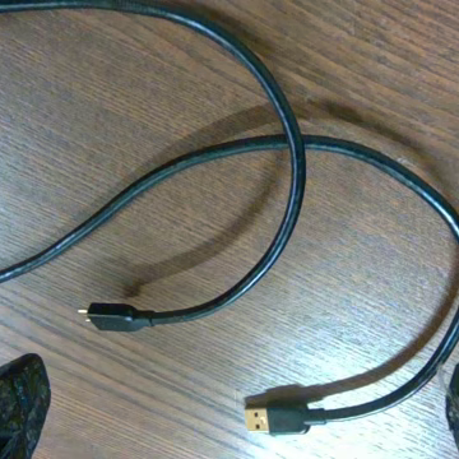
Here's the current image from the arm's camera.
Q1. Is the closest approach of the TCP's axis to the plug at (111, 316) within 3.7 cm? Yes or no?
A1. no

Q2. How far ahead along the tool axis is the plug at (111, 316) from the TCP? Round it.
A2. Something like 3 in.

